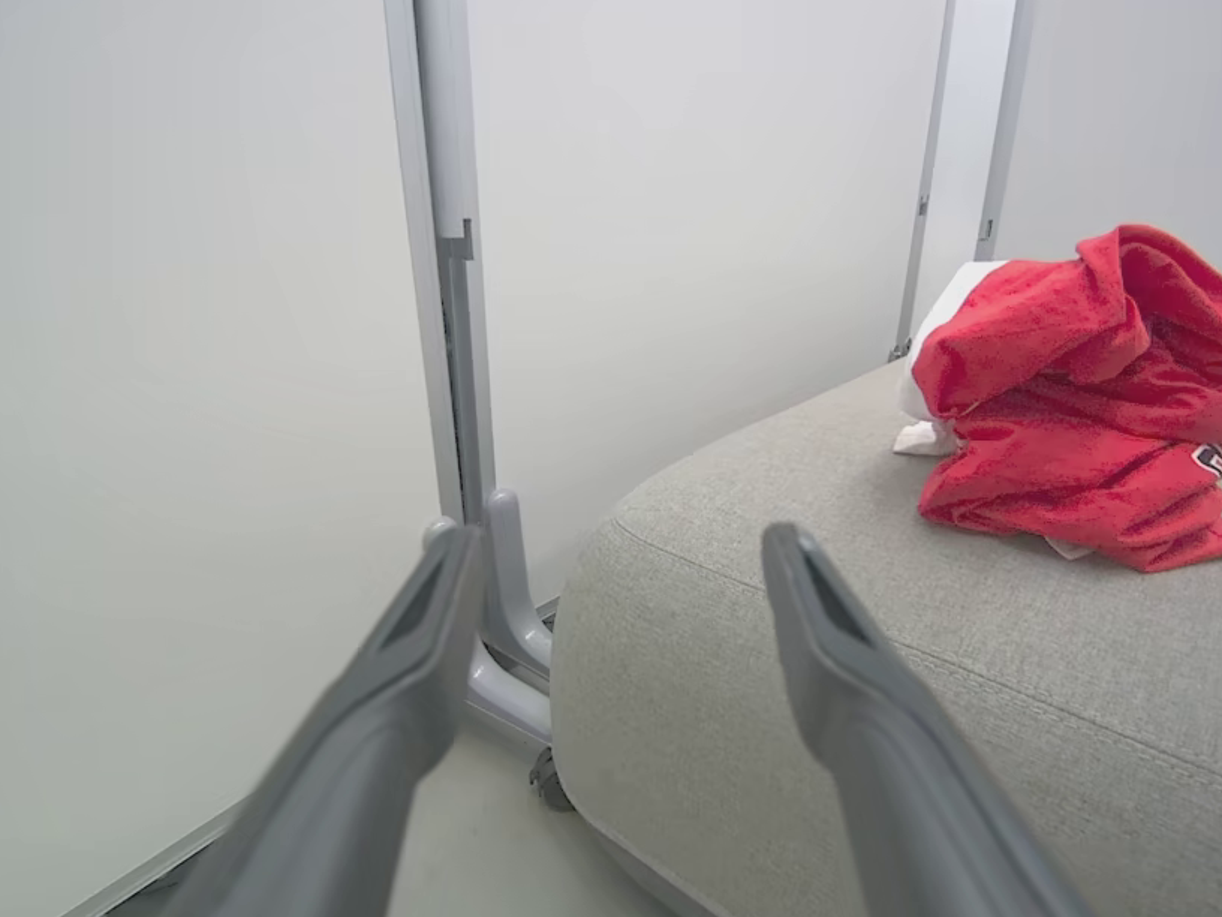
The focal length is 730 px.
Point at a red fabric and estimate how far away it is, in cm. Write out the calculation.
Position in the image: (1087, 370)
Endpoints: (1078, 542), (1103, 236)
Apparent span = √((1103 - 1078)² + (542 - 236)²) = 307 px
True span ≈ 14.3 cm
Distance = focal length × true span / apparent span = 730 × 14.3 / 307 = 34.0 cm
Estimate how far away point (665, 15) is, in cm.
74.0
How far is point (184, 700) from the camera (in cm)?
52.9
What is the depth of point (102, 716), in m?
0.484
